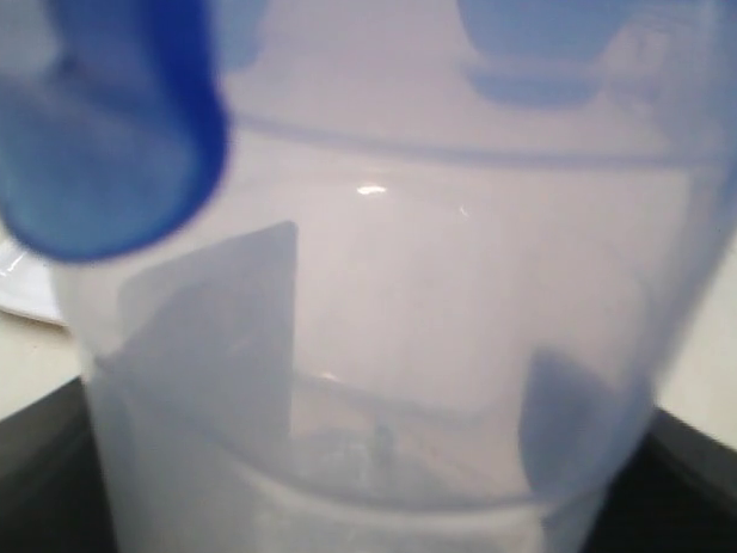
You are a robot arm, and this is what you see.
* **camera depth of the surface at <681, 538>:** 0.083 m
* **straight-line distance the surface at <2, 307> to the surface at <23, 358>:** 0.032 m
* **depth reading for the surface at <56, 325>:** 0.273 m
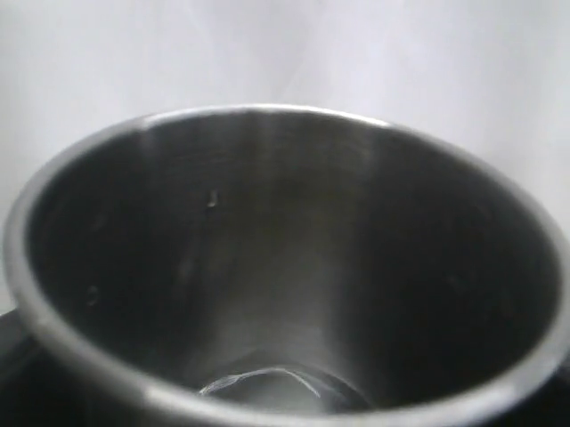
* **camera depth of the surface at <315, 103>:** 0.254 m
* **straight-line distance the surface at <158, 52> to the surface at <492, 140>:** 0.226 m
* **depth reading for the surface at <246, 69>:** 0.235 m
